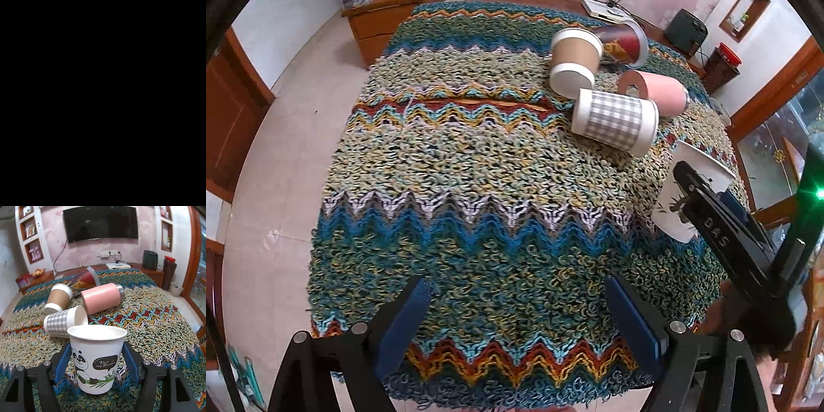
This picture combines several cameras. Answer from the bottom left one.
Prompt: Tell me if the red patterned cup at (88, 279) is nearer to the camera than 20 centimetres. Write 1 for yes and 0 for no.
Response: 0

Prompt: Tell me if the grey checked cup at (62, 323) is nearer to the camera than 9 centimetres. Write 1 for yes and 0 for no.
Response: 0

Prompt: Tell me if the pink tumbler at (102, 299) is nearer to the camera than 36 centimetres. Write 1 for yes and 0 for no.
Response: 1

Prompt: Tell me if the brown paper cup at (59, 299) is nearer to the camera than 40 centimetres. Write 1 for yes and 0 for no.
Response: 1

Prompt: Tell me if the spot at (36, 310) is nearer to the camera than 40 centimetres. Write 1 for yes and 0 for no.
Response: 1

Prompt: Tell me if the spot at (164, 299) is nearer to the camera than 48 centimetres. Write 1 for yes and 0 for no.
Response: 1

